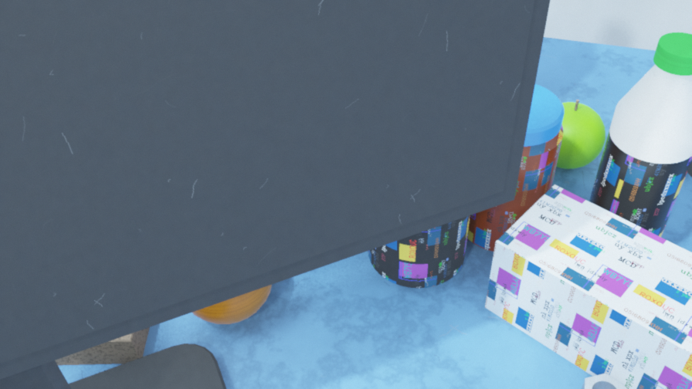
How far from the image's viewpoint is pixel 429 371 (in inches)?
18.74

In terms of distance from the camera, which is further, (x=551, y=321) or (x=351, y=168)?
(x=551, y=321)

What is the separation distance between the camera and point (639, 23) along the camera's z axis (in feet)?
2.876

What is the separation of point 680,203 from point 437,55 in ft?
1.253

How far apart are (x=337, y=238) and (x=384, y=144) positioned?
0.058 metres

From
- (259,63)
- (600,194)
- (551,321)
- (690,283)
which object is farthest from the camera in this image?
(600,194)

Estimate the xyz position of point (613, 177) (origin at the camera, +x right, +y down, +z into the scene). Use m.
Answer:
(0.189, -0.012, 0.489)

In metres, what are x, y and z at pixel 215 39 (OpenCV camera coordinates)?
(-0.048, -0.056, 0.251)

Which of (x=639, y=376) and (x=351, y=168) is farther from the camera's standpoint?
(x=639, y=376)

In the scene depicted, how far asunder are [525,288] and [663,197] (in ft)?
0.389

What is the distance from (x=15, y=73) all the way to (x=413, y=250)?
1.041ft

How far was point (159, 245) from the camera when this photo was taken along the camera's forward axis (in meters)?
0.303

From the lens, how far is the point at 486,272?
538 millimetres

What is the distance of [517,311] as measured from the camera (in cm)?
48.8

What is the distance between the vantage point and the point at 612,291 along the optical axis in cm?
42.9

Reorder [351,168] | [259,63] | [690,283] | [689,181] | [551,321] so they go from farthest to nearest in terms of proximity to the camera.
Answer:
[689,181] → [551,321] → [690,283] → [351,168] → [259,63]

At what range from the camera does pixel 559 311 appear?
0.456m

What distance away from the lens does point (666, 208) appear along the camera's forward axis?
494mm

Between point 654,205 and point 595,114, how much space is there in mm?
132

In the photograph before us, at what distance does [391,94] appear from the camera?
302 millimetres

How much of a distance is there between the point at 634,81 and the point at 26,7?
0.641 metres

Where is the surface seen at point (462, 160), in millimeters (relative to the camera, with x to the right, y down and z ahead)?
(59, -17, 349)
